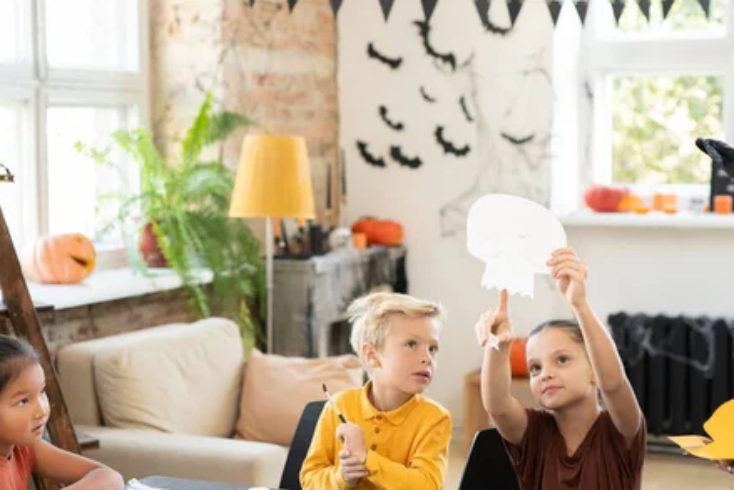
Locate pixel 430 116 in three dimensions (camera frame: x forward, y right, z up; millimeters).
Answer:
(5915, 305, 618)

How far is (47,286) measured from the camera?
445 centimetres

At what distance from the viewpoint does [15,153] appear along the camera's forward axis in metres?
4.59

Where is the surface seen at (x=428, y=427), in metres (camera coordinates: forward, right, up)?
(2.55, 0.13, -0.38)

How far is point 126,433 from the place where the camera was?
12.7 ft

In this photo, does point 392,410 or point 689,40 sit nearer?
point 392,410

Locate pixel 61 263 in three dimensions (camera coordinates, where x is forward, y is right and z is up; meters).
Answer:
(4.47, -1.10, -0.07)

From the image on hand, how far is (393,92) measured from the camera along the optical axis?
19.6ft

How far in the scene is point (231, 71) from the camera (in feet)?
17.2

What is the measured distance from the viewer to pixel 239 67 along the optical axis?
5.31 m

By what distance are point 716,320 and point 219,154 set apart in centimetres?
232

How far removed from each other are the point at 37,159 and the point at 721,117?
3.08 m

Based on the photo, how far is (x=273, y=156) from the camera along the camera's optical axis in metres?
4.76

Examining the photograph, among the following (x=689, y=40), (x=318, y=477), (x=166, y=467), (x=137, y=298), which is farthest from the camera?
(x=689, y=40)

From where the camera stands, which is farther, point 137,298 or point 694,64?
point 694,64

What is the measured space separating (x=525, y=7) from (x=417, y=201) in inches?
41.4

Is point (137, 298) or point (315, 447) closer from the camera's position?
point (315, 447)

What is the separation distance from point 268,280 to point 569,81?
1.83m

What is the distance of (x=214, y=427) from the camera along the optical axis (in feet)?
14.2

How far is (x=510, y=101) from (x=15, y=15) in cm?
233

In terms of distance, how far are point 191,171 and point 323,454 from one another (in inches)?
101

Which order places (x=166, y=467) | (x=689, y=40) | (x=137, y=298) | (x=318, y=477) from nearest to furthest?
(x=318, y=477) < (x=166, y=467) < (x=137, y=298) < (x=689, y=40)

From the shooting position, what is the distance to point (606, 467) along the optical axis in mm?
2494
